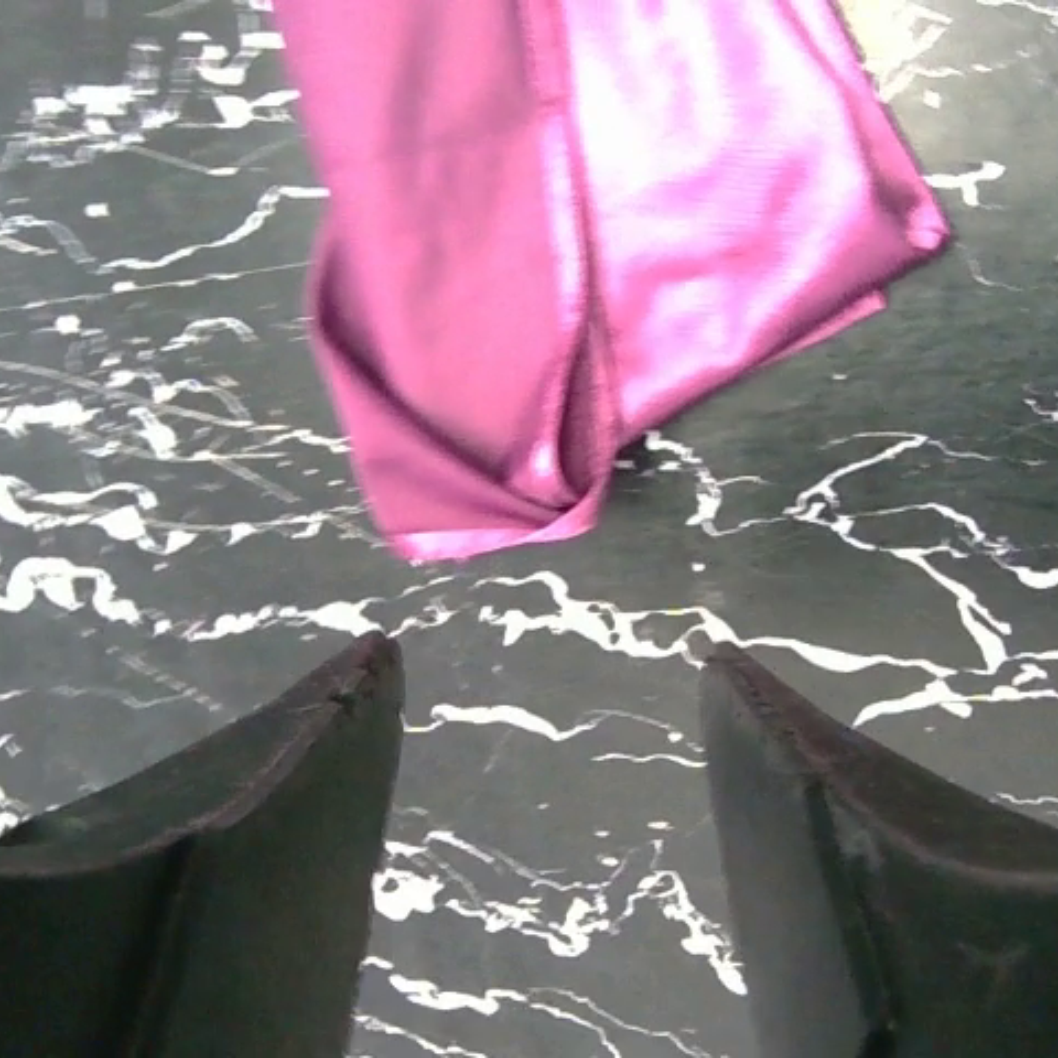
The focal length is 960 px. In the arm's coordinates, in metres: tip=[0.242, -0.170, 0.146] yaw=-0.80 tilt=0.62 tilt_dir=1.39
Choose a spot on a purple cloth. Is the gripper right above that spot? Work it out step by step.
Purple cloth: pixel (635, 208)
Going straight down, the gripper lands at: (742, 434)
Offset right in the image ≈ -0.030 m
Offset up in the image ≈ 0.060 m
Image right, in the arm's axes = (cos(yaw), sin(yaw)) = (cos(-0.80), sin(-0.80)) = (0.697, -0.717)
Image up, in the arm's axes = (-sin(yaw), cos(yaw)) = (0.717, 0.697)
Move = offset right × image right + offset up × image up = -0.030 × (0.697, -0.717) + 0.060 × (0.717, 0.697) = (0.022, 0.063) m
Target = tip + move = (0.242, -0.170) + (0.022, 0.063) = (0.264, -0.107) m
Distance to move = √(0.022² + 0.063²) = 0.067 m
Lined up (within 0.02 m)? 0.067 ≥ 0.02, so no
